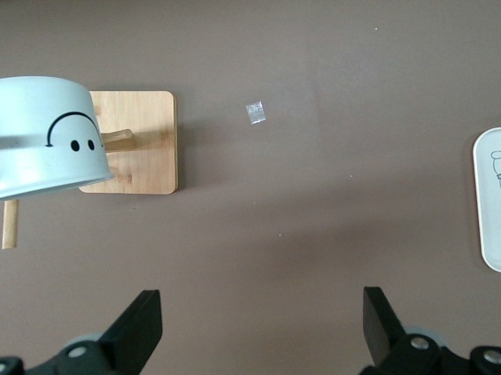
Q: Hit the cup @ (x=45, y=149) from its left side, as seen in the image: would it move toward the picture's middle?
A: Yes.
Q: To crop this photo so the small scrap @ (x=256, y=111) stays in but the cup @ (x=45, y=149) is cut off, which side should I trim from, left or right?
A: Left.
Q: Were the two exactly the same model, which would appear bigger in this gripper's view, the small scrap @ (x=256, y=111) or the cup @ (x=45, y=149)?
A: The cup.
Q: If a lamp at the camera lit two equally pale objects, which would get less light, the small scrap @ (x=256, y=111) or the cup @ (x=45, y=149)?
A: The small scrap.
